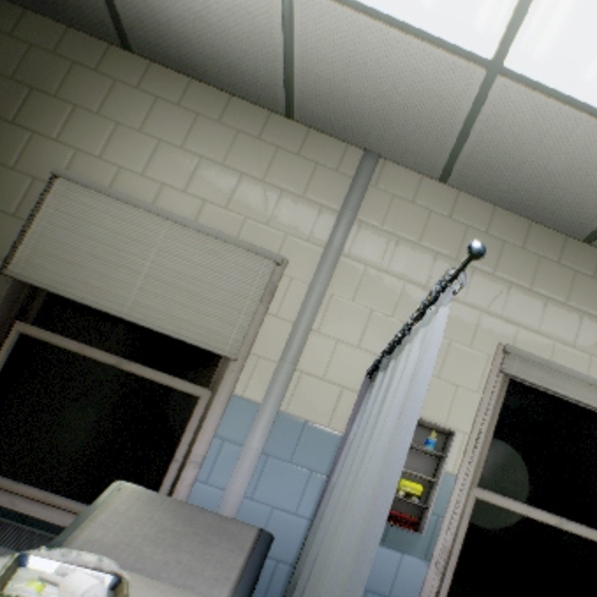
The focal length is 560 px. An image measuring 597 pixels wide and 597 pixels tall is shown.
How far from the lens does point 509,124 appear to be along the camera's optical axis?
291 cm

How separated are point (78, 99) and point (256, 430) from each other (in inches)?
86.3

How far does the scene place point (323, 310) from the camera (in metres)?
3.32

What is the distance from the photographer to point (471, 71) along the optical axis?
9.02 feet

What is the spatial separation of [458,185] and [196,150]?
158 centimetres

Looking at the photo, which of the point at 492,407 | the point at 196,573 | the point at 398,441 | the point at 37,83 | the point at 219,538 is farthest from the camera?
the point at 37,83

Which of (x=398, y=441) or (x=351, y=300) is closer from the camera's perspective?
(x=398, y=441)

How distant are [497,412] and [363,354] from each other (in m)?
0.92

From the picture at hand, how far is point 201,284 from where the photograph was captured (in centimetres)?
331

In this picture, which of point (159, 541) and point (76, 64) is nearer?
point (159, 541)

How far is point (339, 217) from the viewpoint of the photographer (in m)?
3.47

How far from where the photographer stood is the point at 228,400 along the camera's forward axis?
3.12 metres

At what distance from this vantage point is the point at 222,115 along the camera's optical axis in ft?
12.3

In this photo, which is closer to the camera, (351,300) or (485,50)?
(485,50)

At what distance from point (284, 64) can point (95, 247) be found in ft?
4.64

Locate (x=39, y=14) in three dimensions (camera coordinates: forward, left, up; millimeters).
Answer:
(3935, 1448, 1598)

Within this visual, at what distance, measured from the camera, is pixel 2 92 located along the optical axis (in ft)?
12.3

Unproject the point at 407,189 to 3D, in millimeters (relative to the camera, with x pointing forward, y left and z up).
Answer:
(3595, -701, 660)

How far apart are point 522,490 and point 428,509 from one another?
2.45ft

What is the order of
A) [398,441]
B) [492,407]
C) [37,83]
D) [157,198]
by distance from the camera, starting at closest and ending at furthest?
[398,441], [492,407], [157,198], [37,83]

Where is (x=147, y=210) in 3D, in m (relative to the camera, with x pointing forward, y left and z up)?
(3.44, 0.80, 0.45)

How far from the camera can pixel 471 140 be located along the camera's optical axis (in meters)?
3.14

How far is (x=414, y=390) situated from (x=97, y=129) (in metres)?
2.92
